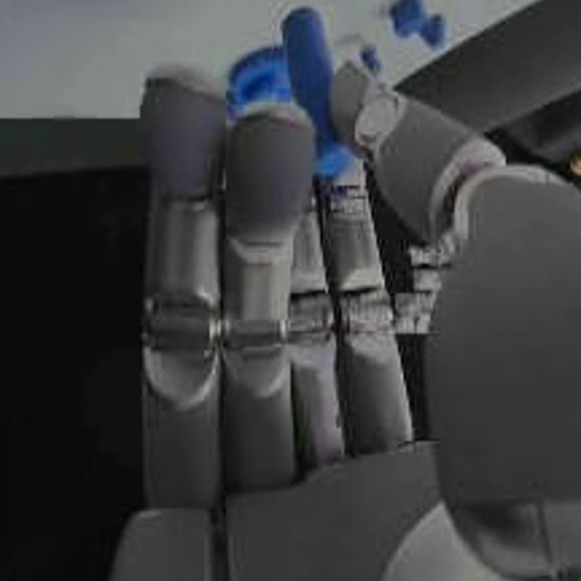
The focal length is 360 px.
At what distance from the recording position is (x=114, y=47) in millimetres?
191

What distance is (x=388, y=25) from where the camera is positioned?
0.769 feet

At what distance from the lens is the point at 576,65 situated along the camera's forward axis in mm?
368

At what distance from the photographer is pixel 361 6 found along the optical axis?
21.0cm

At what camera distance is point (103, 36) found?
0.586ft

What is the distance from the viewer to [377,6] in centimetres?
21.1

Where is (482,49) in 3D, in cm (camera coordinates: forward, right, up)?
(30.7, 19.5, 20.8)

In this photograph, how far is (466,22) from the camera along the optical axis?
24.3 cm

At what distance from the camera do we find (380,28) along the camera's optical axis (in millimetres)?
238

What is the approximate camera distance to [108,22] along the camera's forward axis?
0.171 metres
